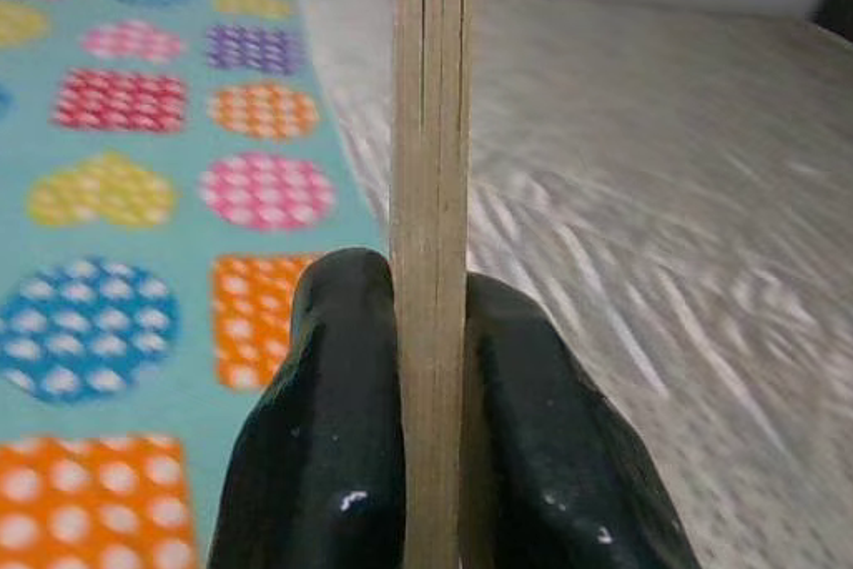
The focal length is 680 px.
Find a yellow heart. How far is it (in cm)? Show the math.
Location: (108, 188)
Edges: (32, 189), (173, 189)
Apparent size = 173 - 32 = 141 px
True size ≈ 12.3 cm
Depth = focal length * true size / apparent size = 680 * 12.3 / 141 = 59.3 cm
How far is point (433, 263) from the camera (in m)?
0.081
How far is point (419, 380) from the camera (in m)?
0.078
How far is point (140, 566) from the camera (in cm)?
37.1
